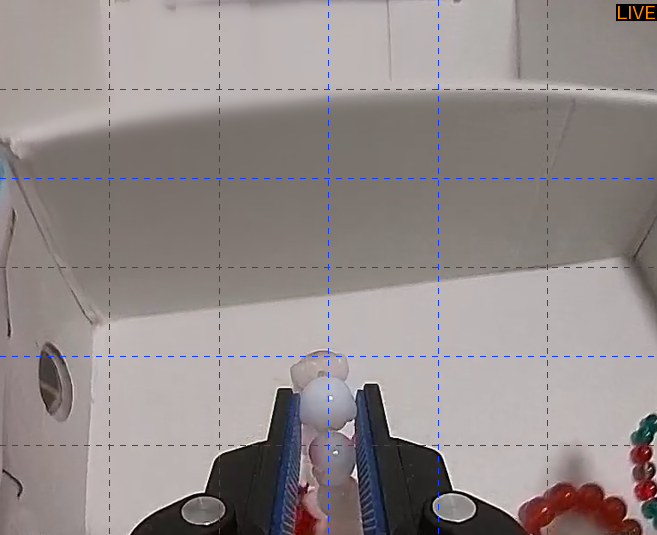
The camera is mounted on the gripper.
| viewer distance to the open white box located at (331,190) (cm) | 23.4 |
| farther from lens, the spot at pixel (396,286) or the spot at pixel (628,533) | spot at pixel (396,286) |
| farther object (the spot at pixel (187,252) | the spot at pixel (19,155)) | spot at pixel (187,252) |
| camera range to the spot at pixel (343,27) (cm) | 40.4 |
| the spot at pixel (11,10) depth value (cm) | 19.5 |
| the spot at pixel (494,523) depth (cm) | 7.4 |
